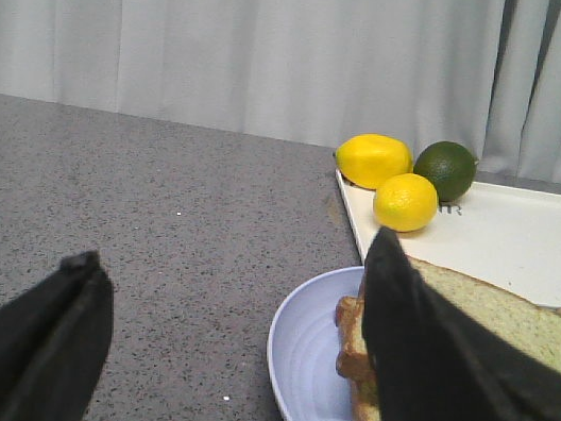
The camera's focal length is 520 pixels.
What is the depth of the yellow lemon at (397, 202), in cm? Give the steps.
Actual size ≈ 6.1 cm
Edges: (373, 202), (437, 202)
Size in pixels = 437 - 373 = 64 px
Distance from the camera = focal length · actual size / size in pixels = 520 · 6.1 / 64 = 49.6 cm
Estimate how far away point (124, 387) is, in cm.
29.8
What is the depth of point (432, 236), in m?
0.52
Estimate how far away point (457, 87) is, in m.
0.71
